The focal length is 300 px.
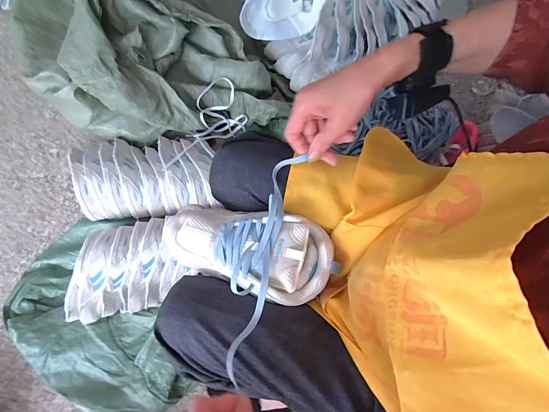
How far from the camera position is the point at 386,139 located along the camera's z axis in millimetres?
455

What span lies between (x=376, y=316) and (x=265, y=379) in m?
0.147

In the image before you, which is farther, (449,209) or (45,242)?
(45,242)

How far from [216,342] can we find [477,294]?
0.278m

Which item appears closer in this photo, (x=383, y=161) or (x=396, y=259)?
(x=396, y=259)

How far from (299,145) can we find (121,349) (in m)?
0.662

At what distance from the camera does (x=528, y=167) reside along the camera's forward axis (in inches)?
9.24

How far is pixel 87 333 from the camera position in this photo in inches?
28.04

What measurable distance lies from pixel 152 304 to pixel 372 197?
0.576 metres

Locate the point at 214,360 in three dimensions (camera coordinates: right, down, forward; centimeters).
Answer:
(-7.2, 18.7, 36.3)

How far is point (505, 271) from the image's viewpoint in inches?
6.67

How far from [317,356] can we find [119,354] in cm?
58.6

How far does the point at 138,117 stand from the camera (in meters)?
0.732

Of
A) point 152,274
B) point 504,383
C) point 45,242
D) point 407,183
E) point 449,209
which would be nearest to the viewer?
point 504,383

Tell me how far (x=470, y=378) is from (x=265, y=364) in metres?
0.210

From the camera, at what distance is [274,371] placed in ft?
1.136

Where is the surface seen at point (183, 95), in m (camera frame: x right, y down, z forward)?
(-0.234, -0.284, 0.769)

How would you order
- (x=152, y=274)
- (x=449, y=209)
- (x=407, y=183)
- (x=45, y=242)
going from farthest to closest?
(x=45, y=242)
(x=152, y=274)
(x=407, y=183)
(x=449, y=209)

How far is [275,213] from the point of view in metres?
0.371

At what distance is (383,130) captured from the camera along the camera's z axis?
0.463 m

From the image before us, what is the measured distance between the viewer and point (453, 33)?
12.29 inches

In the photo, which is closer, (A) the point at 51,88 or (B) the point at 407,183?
(B) the point at 407,183

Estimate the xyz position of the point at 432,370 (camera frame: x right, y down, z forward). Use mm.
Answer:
(124, 129, 236)
